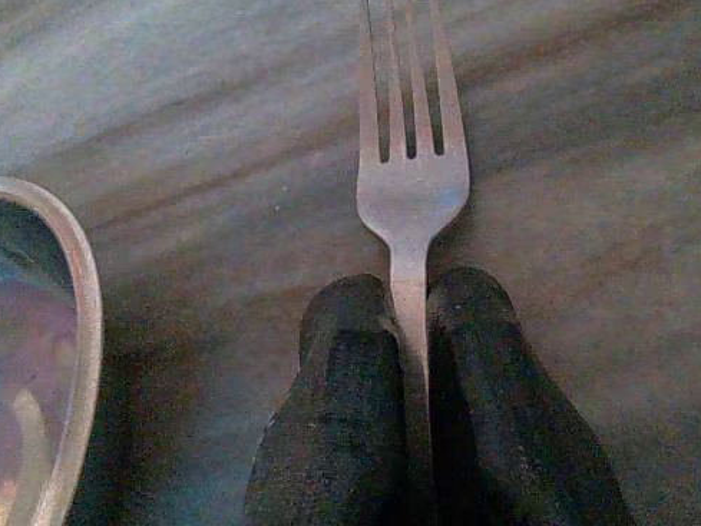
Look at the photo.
How far off is the spot at pixel <478, 134> from whoever took this picture? No need to be exact. Spell it out.

One hundred seventeen millimetres.

The spot at pixel <356, 271> to the spot at pixel <103, 98>, how far? No need to be exact. Spell it out.

One hundred seventeen millimetres.

Looking at this photo, what's the depth of the spot at pixel <205, 436>? No need to be exact. Spell it out.

One hundred three millimetres.

Can you see whether the spot at pixel <224, 159> or the spot at pixel <103, 98> is farther from the camera?

The spot at pixel <103, 98>.

